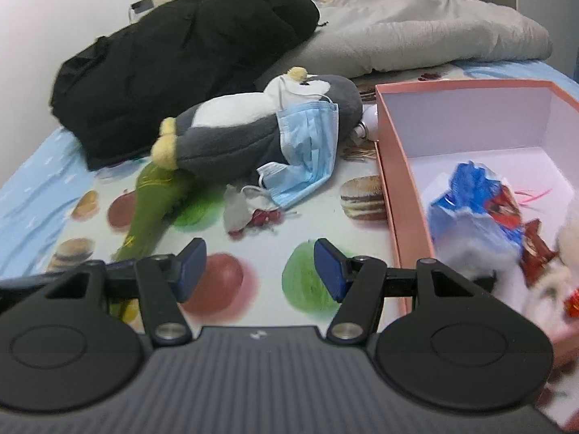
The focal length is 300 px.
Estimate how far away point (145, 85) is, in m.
0.56
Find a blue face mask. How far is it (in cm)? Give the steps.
Position in the image: (307, 126)
Edge pixels: (281, 207), (319, 101)
Span in the image = sqrt((319 - 281)^2 + (207 - 101)^2) = 113 px
Actual span: about 15.0 cm
Depth = focal length * actual span / span in the image = 300 * 15.0 / 113 = 39.8 cm
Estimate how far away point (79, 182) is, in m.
0.57
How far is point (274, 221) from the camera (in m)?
0.38
